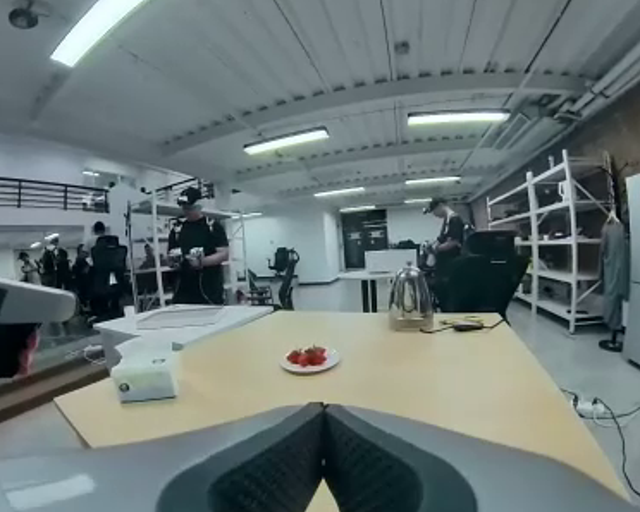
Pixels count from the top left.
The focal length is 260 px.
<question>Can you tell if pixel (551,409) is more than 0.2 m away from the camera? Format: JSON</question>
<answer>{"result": true}</answer>
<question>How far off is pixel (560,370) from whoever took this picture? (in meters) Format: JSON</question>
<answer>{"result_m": 1.466}</answer>
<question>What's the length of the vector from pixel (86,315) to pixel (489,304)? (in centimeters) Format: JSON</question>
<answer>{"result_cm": 475.2}</answer>
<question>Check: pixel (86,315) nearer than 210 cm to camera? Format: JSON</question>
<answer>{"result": false}</answer>
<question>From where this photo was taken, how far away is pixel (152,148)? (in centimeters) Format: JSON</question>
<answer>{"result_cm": 339.3}</answer>
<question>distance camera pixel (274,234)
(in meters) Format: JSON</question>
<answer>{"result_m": 5.604}</answer>
